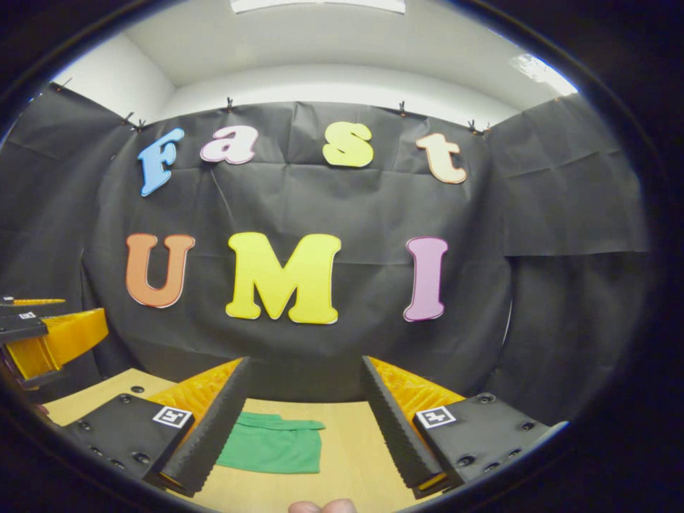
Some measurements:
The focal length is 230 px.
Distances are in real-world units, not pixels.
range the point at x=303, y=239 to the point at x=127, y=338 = 31.9 in.
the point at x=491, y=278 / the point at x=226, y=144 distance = 46.2 in.
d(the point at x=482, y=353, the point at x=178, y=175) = 55.9 in.
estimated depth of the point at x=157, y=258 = 23.8 in.
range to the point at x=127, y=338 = 20.3 in.
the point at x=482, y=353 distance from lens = 27.3 in.
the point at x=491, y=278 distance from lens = 28.4 in.
